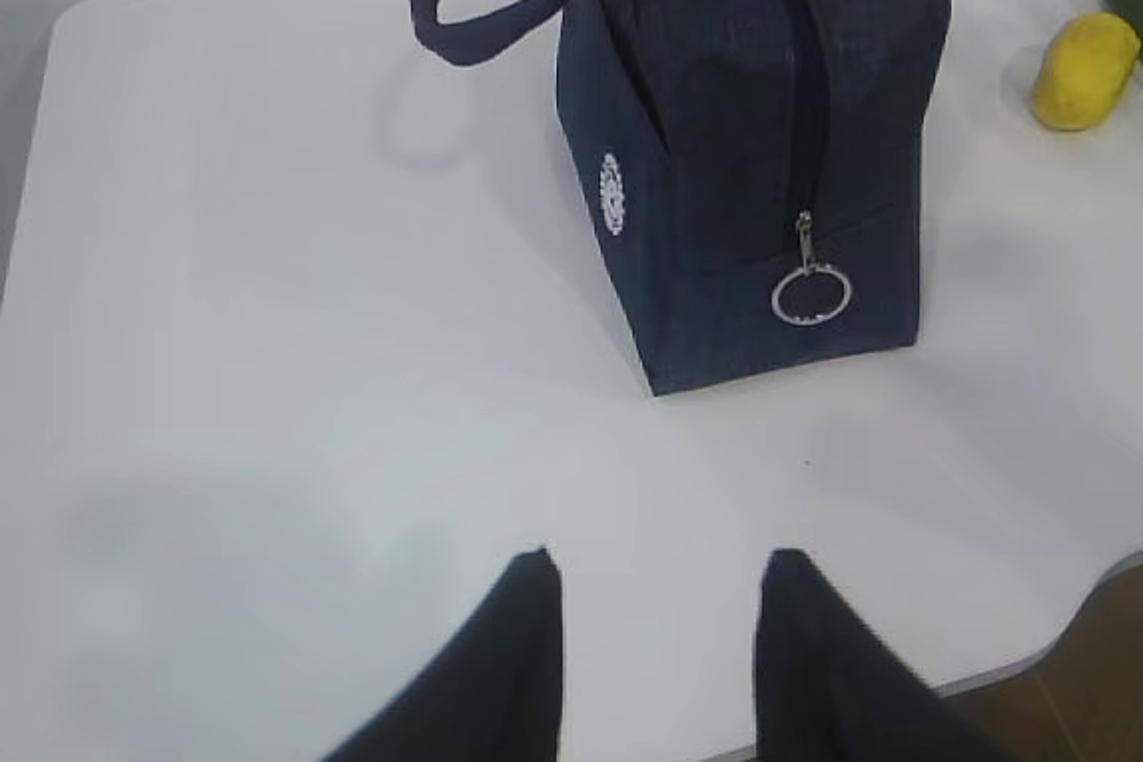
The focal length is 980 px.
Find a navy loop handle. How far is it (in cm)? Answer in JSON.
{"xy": [467, 44], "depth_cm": 36.9}
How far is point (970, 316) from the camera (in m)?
0.426
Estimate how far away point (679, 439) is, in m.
0.404
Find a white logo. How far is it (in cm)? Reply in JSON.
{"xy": [609, 180], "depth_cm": 40.5}
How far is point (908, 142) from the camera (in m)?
0.339
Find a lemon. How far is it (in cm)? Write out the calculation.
Position in the image: (1088, 64)
Edges: (1058, 129), (1110, 15)
Apparent size = sqrt((1110 - 1058)^2 + (129 - 15)^2) = 125 px
Physical size ≈ 6.0 cm
Distance = focal length * physical size / apparent size = 980 * 6.0 / 125 = 47.0 cm
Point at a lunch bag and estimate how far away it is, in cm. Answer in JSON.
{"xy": [751, 56], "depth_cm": 30.1}
